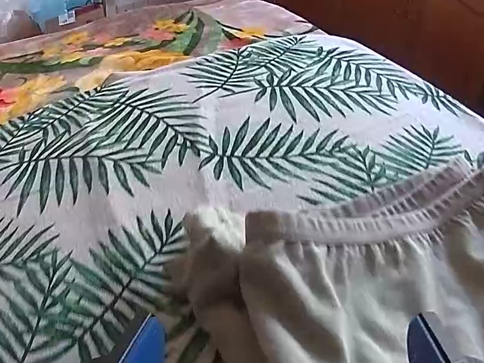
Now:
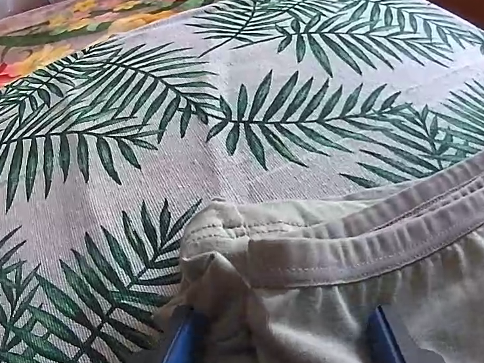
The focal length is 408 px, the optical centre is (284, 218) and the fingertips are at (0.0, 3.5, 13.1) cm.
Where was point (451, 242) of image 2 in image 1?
[392, 239]
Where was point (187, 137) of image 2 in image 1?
[184, 165]
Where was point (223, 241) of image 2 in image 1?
[220, 231]
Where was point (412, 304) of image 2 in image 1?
[364, 274]
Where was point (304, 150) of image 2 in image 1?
[271, 178]
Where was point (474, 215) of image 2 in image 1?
[408, 227]
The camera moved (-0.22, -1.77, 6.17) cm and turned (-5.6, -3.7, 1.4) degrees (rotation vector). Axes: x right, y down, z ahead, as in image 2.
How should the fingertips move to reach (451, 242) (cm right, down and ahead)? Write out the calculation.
Match in image 1: (392, 239)
Lens distortion: too large to triangulate
Estimated depth ≈ 12.3 cm
Right of the camera ≈ 5.4 cm
Down from the camera ≈ 0.8 cm
Offset = (right, down, depth) − fingertips = (5.4, 0.8, 12.3) − (0.0, 3.5, 13.1) = (5.4, -2.7, -0.8) cm
Between the fingers? no
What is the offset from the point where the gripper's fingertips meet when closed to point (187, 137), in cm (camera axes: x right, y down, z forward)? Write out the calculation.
Match in image 1: (184, 165)
Lens distortion: small
With the camera's turn undone = (184, 165) rotated by (5.6, 3.7, -1.4) degrees = (208, 127)
Parallax in x = 208 − 187 = 21 px
Pixels from centre = 208 − 284 = -76 px
Depth = (focal length × move right − pixels from centre × move ahead) ÷ parallax = (408 × (-0.22) − (-76) × 6.17) ÷ 21 = (-89.76 − (-468.92)) ÷ 21 = 379.16 ÷ 21 = 18.1 cm
Right of the camera ≈ -4.5 cm
Down from the camera ≈ -3.7 cm
Offset = (right, down, depth) − fingertips = (-4.5, -3.7, 18.1) − (0.0, 3.5, 13.1) = (-4.5, -7.2, 5.0) cm
Between the fingers? no
